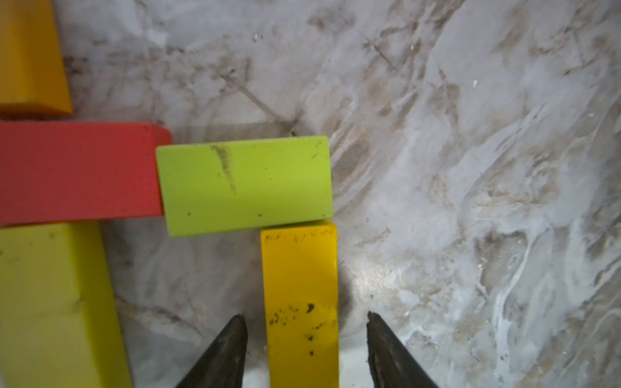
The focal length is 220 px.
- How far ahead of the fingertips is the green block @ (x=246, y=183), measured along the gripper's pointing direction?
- 0.5 inches
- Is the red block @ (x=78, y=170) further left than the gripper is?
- yes
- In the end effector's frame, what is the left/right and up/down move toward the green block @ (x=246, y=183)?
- left by 0.9 inches / up by 2.3 inches
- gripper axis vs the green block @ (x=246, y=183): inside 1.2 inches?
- no
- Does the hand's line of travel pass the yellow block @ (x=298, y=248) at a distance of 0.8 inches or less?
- no
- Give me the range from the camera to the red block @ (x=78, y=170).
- 2.8 inches
